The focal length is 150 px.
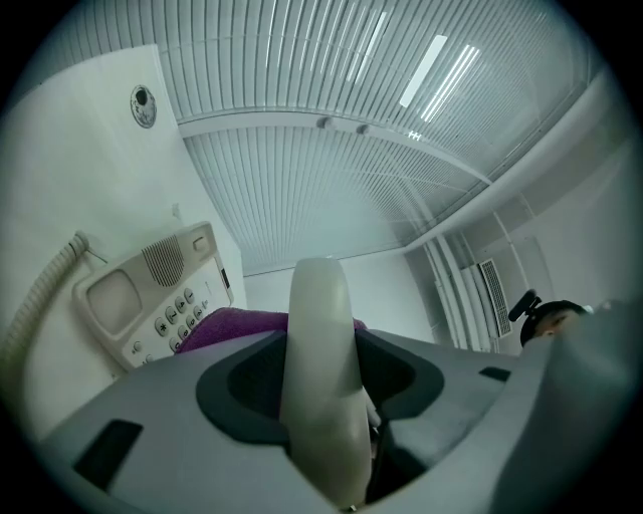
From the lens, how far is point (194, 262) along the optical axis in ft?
0.57

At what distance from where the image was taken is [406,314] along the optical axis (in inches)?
58.00

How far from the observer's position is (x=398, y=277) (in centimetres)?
161.6

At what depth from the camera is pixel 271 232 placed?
2.383 ft

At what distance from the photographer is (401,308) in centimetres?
148.0

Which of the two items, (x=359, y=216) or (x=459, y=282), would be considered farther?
(x=459, y=282)

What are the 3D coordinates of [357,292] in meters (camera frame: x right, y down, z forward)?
(0.303, 0.339, 1.363)

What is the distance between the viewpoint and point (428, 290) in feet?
5.60

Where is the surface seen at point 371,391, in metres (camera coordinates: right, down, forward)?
(0.027, 0.079, 0.069)

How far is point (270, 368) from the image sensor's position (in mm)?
69

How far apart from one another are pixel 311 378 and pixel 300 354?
16mm

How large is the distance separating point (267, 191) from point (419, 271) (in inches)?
77.44

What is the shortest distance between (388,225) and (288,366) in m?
1.11

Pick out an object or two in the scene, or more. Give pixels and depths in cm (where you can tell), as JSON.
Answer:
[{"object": "cream handset", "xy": [319, 360], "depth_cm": 7.9}, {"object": "coiled cord", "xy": [45, 292]}]

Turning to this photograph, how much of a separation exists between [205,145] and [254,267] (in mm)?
909

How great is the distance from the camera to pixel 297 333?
3.57 inches

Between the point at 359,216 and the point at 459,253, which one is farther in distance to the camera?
the point at 459,253

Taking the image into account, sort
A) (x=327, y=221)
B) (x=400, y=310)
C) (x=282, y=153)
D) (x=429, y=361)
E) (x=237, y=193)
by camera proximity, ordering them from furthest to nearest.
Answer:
(x=400, y=310) > (x=327, y=221) > (x=237, y=193) > (x=282, y=153) > (x=429, y=361)
